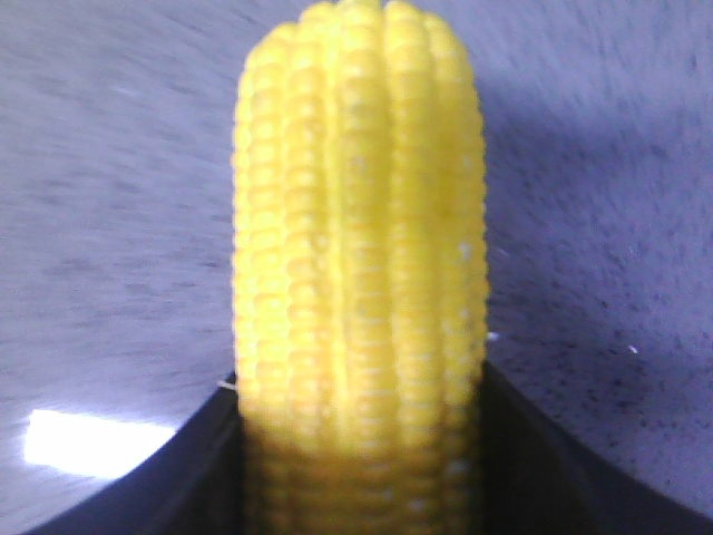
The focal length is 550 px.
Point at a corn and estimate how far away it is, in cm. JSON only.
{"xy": [360, 281], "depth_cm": 8.5}
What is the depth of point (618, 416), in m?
0.18
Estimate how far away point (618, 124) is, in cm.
19.6
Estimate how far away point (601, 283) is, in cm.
18.9
